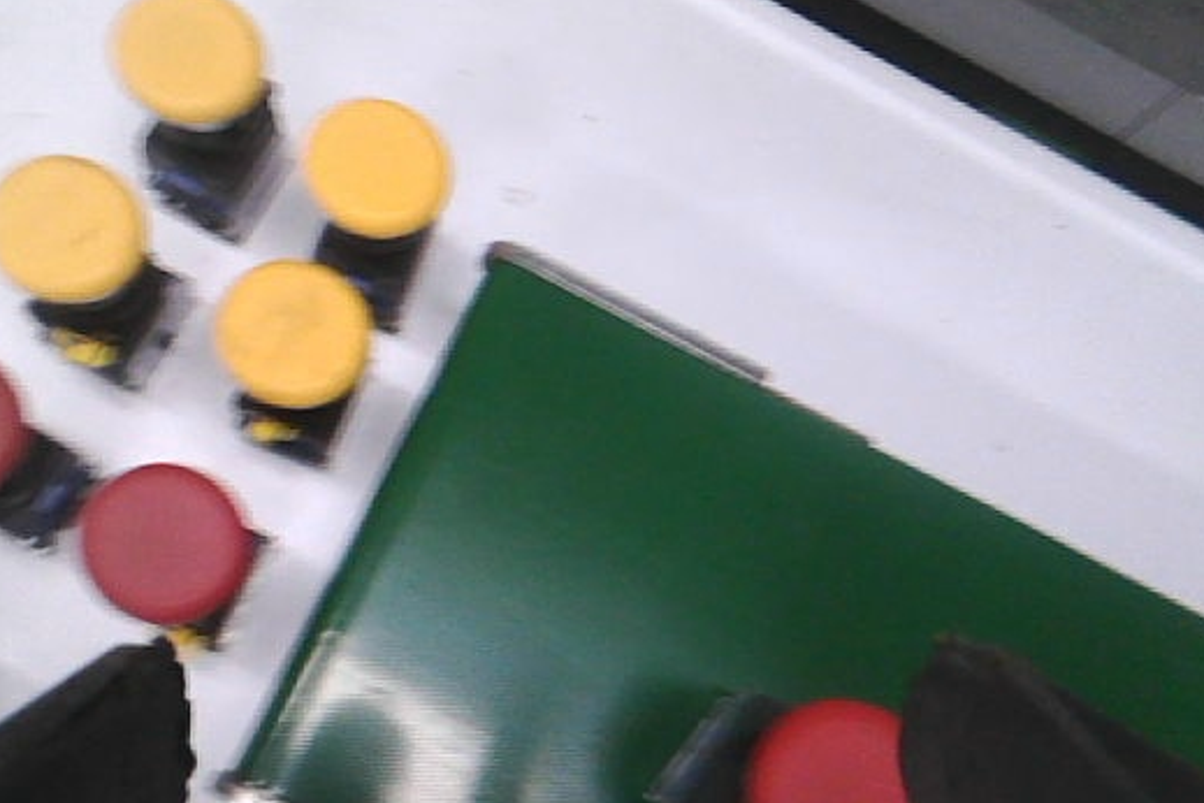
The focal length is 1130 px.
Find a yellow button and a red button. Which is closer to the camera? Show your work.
Yellow button: pixel (376, 165), depth ≈ 29.5 cm
Red button: pixel (824, 792), depth ≈ 20.8 cm
Comparison: 20.8 < 29.5
Closer to the camera: red button
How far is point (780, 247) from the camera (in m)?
0.392
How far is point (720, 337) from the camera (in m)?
0.381
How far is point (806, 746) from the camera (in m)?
0.210
